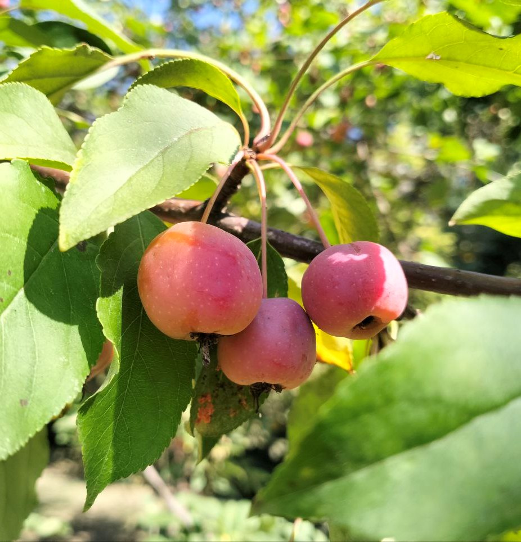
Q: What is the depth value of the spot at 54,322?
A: about 18.9 centimetres
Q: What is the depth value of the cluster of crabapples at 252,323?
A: about 20.2 centimetres
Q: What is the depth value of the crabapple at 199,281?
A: about 18.6 centimetres
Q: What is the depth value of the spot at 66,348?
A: about 18.9 centimetres
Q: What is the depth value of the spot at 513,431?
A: about 13.8 centimetres
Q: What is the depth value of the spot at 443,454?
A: about 13.6 centimetres
